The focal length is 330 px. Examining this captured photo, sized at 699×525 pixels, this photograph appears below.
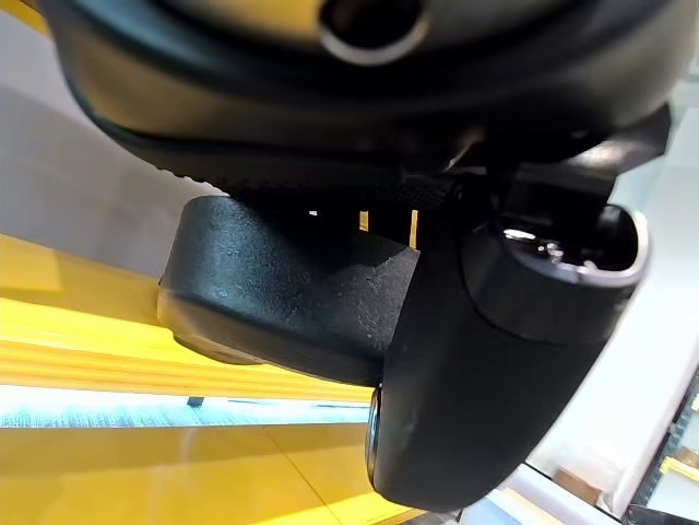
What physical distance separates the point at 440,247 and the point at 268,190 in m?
0.043

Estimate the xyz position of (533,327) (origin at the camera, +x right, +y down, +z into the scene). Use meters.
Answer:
(0.031, 0.010, 0.062)

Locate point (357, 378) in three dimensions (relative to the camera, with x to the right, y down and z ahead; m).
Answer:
(-0.002, 0.031, 0.099)

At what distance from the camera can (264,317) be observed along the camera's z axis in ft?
0.296

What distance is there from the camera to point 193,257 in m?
0.090

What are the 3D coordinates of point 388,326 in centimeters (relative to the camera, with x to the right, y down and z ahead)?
(0.7, 1.5, 9.9)

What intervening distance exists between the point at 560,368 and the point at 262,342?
71 mm

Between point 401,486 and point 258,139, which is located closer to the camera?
point 258,139

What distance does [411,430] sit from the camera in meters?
0.080

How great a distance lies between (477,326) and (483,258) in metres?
0.014

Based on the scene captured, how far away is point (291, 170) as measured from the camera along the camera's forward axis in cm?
6.4

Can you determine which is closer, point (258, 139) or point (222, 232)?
point (258, 139)

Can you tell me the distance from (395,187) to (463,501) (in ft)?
0.272

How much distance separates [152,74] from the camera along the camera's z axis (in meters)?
0.051

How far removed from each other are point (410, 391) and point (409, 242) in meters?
0.050

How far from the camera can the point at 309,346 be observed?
0.302 feet

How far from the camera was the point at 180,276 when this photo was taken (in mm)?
89

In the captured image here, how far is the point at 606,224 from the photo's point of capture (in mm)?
61

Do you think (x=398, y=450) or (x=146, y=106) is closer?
(x=146, y=106)

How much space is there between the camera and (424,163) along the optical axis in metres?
0.061
